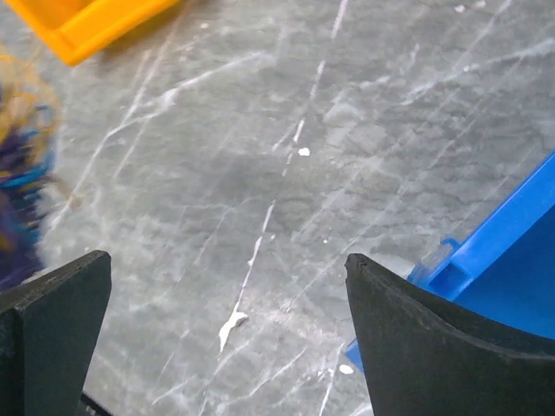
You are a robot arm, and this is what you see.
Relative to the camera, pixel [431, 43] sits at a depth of 25.5 centimetres.
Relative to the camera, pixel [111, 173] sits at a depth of 34.1 centimetres.
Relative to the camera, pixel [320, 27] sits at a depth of 27.9 centimetres.
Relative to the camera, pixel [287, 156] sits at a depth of 28.6 centimetres.
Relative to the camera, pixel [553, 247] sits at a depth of 23.0 centimetres.
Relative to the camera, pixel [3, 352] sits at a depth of 7.8 centimetres.
